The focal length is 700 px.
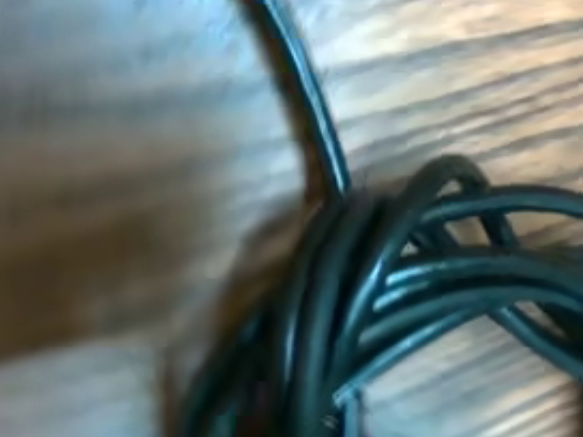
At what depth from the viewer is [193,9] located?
0.405 ft

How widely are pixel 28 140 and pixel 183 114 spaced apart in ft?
0.078

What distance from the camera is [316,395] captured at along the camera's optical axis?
0.119 meters

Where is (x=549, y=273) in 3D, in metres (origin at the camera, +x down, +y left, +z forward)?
(0.011, -0.050, 0.129)

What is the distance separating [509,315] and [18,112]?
0.306 feet

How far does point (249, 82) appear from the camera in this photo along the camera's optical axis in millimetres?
127

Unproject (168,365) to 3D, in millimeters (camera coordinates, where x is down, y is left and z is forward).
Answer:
(26, 21, 130)

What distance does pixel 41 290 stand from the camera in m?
0.124

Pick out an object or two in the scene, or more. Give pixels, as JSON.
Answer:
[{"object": "cables", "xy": [309, 360]}]

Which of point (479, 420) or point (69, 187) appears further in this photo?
point (479, 420)

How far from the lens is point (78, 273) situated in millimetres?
125

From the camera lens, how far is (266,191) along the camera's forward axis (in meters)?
0.130

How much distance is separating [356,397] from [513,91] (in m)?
0.069

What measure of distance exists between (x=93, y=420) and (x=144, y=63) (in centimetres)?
6.2

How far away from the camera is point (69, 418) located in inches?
5.04

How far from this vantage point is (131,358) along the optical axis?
12.9 cm

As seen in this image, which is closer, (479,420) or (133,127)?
(133,127)
